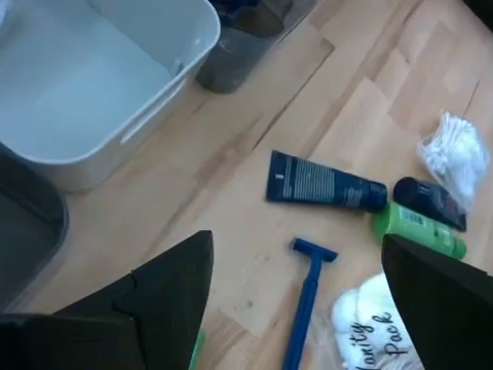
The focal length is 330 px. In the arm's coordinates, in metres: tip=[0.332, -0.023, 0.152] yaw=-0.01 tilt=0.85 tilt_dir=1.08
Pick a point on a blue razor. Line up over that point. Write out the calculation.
Blue razor: at (304, 298)
Where the gripper would land: (188, 284)
Gap right in the picture ~ 0.084 m
Gap up in the picture ~ -0.007 m
Picture right, in the arm's axes = (cos(yaw), sin(yaw)) = (cos(-0.01), sin(-0.01)) = (1.000, -0.010)
Picture up, in the arm's axes = (-sin(yaw), cos(yaw)) = (0.010, 1.000)
Move = gap right * picture right + gap up * picture up = 0.084 * (1.000, -0.010) + (-0.007) * (0.010, 1.000) = (0.084, -0.008) m
Target = tip + move = (0.332, -0.023) + (0.084, -0.008) = (0.416, -0.031) m
Distance to move = sqrt(0.084**2 + (-0.008)**2) = 0.084 m
Lined up to begin with (within 0.02 m)? 0.084 >= 0.02, so no
